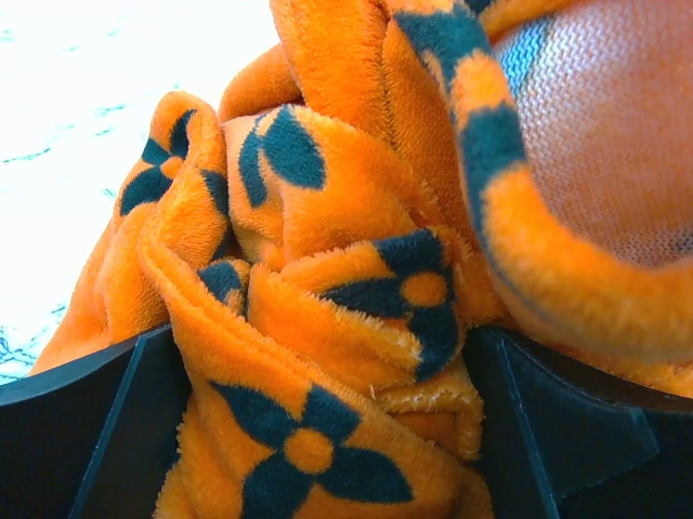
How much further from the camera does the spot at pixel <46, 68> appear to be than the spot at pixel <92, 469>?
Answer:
It's 231 millimeters deeper.
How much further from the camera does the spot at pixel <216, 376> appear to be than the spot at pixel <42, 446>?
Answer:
It's 27 millimeters deeper.
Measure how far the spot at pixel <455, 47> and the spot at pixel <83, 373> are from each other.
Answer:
Around 101 millimeters.
